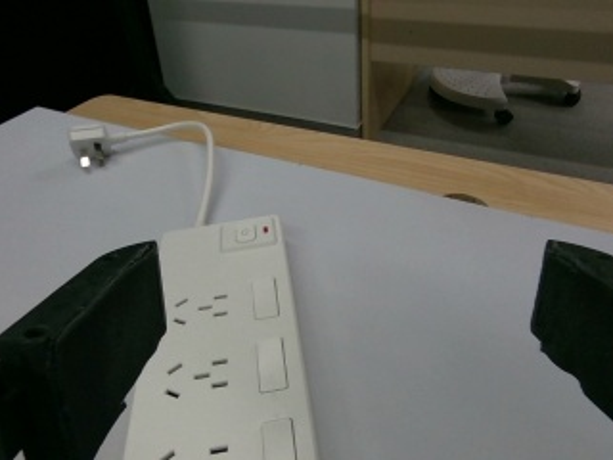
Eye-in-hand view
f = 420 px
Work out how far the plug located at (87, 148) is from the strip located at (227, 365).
31.1 cm
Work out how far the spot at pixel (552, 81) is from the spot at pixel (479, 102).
38.6 cm
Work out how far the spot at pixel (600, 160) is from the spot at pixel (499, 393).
151.8 cm
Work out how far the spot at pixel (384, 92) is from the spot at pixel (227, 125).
121.4 cm
